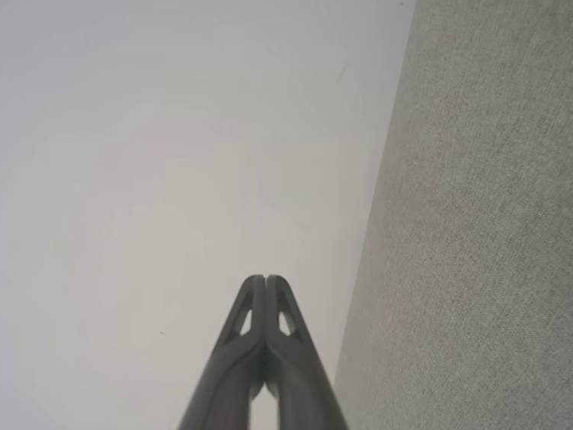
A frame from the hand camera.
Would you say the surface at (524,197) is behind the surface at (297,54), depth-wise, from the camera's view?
No.
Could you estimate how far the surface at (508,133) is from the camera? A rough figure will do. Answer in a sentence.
It's 183 millimeters away.
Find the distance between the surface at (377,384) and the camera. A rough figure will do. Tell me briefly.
Depth: 350 millimeters.
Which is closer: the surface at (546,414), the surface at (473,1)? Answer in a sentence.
The surface at (546,414) sits closer.
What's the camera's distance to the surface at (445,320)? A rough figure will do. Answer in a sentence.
It's 234 millimeters away.
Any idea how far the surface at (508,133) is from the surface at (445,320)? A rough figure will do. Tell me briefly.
Estimated: 115 millimeters.
